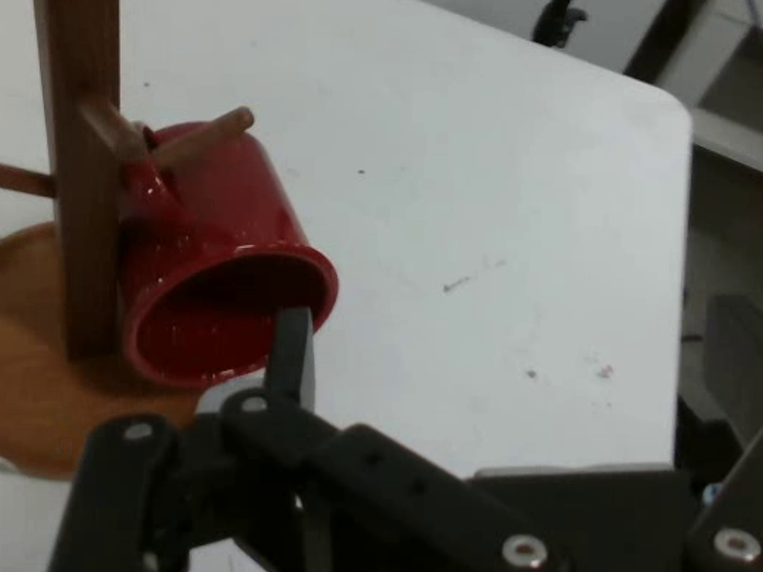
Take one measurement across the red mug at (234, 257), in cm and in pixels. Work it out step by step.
True span ~ 8.2 cm
Edges: (121, 287), (305, 239)
Span in the image = sqrt((305 - 121)**2 + (287 - 239)**2) = 190 px
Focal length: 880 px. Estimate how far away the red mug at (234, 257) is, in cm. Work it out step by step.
Distance from the camera = focal length * true span / span in the image = 880 * 8.2 / 190 = 38.0 cm
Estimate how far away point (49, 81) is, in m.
0.30
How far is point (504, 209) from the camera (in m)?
0.60
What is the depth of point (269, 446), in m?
0.13
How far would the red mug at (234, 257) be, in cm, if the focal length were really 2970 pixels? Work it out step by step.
Distance from the camera = focal length * true span / span in the image = 2970 * 8.2 / 190 = 128.2 cm
